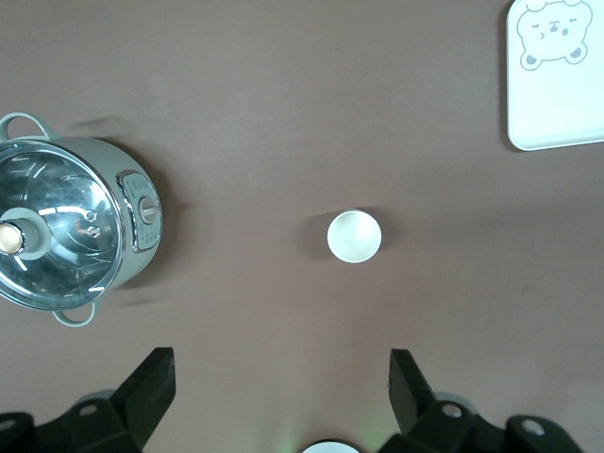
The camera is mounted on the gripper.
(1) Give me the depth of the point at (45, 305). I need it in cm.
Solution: 53
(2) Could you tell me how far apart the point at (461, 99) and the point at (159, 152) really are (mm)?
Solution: 484
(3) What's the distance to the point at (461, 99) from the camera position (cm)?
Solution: 55
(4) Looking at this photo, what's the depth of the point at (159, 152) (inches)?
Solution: 24
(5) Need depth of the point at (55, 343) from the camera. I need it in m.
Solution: 0.69
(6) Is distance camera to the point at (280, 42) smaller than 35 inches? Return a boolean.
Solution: true
